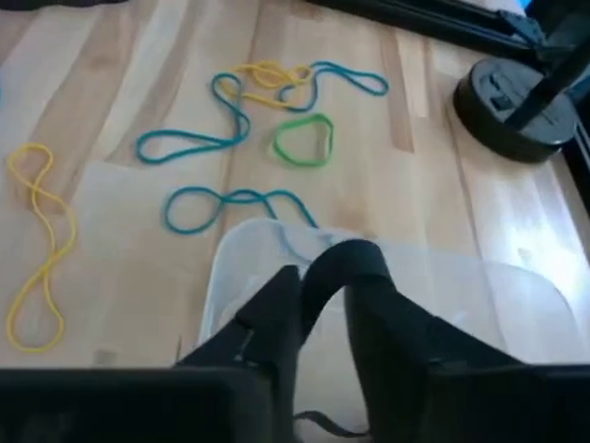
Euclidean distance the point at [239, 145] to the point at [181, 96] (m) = 0.068
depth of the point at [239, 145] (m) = 0.323
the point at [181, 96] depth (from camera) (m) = 0.335
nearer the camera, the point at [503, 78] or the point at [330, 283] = point at [330, 283]
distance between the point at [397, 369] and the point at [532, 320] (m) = 0.293
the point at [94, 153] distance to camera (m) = 0.285
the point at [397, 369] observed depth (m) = 0.073
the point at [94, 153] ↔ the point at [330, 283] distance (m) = 0.248
